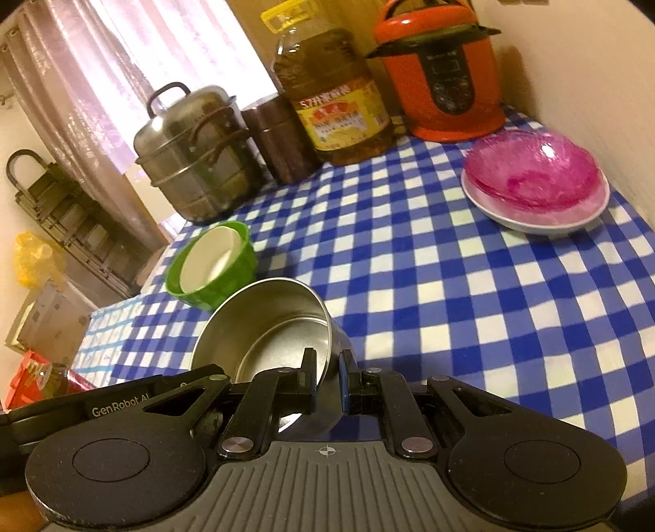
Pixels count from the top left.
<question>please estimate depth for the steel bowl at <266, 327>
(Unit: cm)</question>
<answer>21.5cm</answer>
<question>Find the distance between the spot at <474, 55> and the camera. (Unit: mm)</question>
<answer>349mm</answer>
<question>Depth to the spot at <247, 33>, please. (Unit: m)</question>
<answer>0.505m</answer>
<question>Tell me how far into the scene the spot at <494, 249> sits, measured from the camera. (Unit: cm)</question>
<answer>30.8cm</answer>
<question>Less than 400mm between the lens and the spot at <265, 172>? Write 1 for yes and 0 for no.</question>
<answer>0</answer>
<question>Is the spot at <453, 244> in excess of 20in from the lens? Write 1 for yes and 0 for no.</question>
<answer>0</answer>
